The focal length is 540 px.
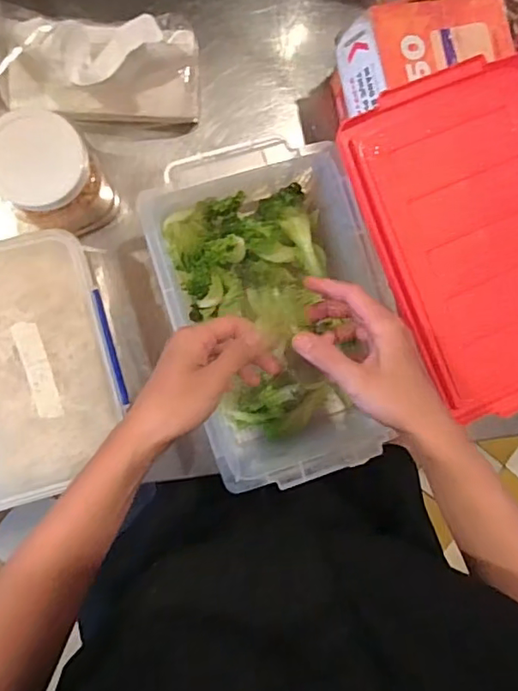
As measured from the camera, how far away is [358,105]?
52.5 centimetres

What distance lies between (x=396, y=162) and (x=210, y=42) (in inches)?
12.24

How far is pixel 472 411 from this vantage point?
517 millimetres

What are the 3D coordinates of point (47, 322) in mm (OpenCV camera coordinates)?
(-210, -24, 550)

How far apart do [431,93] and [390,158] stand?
2.89 inches

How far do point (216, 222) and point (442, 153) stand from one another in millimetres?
248

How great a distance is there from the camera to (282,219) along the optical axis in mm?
590

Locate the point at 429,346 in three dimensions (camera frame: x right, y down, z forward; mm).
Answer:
(163, 1, 514)

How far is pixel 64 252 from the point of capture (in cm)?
54.6

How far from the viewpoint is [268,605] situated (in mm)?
372

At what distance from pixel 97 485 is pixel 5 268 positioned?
0.27m

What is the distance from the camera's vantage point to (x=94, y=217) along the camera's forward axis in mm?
604

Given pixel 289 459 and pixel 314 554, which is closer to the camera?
pixel 314 554

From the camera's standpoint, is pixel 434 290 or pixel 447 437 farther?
pixel 434 290

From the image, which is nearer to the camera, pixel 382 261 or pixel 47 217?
pixel 382 261

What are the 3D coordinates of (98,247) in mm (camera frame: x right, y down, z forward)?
(-187, -115, 637)

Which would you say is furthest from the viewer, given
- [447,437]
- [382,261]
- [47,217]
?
[47,217]

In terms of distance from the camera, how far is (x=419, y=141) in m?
0.49

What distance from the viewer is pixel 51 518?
1.292 feet

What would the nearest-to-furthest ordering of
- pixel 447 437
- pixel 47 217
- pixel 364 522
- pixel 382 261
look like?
1. pixel 447 437
2. pixel 364 522
3. pixel 382 261
4. pixel 47 217

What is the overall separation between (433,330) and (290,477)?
20.0 cm

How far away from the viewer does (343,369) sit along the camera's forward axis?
42.3cm

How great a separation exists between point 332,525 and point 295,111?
0.47 meters
